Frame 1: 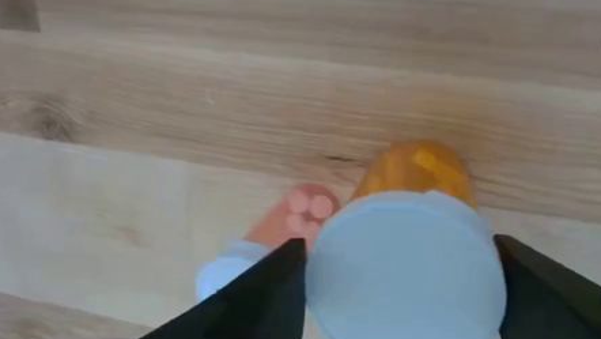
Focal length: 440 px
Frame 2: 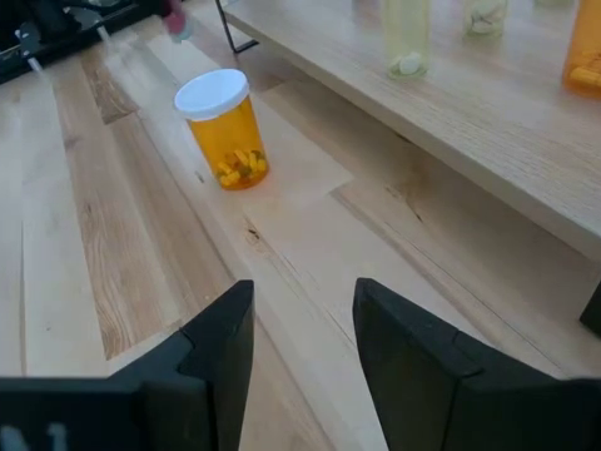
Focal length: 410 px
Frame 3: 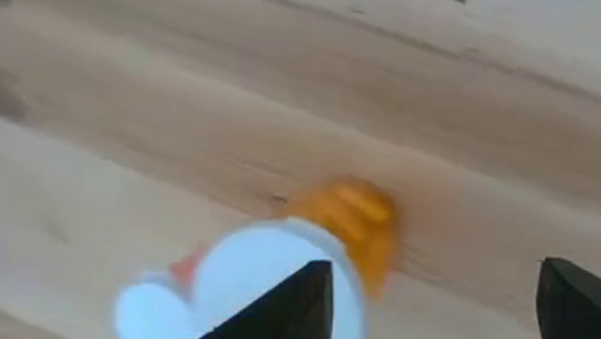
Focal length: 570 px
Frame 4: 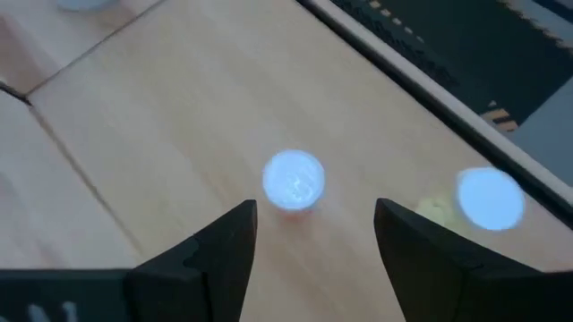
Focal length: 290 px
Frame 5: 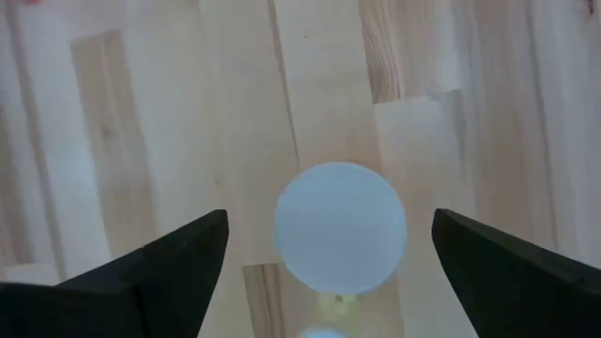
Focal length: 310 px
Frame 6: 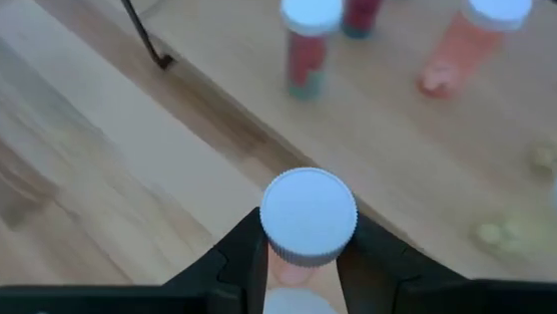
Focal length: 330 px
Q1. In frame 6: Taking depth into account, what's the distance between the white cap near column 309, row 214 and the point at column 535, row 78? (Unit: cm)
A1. About 19.5 cm.

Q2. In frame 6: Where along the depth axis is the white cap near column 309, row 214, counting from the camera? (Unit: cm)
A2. 9.1 cm or so.

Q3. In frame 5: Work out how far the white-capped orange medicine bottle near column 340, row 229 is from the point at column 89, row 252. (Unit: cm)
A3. Roughly 18.8 cm.

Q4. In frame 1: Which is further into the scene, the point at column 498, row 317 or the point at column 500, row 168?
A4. I think the point at column 500, row 168.

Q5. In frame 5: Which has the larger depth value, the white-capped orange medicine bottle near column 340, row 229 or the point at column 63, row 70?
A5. The point at column 63, row 70 is further away.

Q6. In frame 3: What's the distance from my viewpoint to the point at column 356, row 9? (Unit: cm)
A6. Roughly 18.3 cm from the viewpoint.

